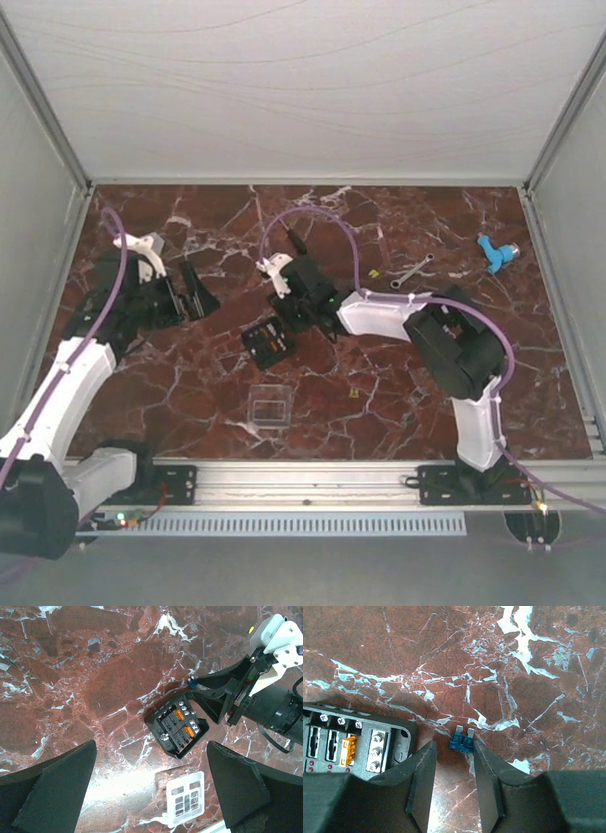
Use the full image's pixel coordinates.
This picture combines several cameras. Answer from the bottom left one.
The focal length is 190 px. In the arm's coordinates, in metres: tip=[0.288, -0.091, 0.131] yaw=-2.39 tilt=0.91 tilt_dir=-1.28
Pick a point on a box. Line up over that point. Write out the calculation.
Box: pixel (177, 727)
Where the gripper would land: (100, 724)
Offset right in the picture ≈ 0.119 m
Offset up in the picture ≈ -0.009 m
Picture right, in the arm's axes = (cos(yaw), sin(yaw)) = (cos(-2.39), sin(-2.39)) = (-0.731, -0.683)
Picture up, in the arm's axes = (-sin(yaw), cos(yaw)) = (0.683, -0.731)
Move = offset right × picture right + offset up × picture up = 0.119 × (-0.731, -0.683) + (-0.009) × (0.683, -0.731) = (-0.093, -0.075) m
Target = tip + move = (0.288, -0.091) + (-0.093, -0.075) = (0.195, -0.166) m
Length of the move = √((-0.093)² + (-0.075)²) = 0.119 m
Lined up before the move (within 0.02 m)? 0.119 ≥ 0.02, so no
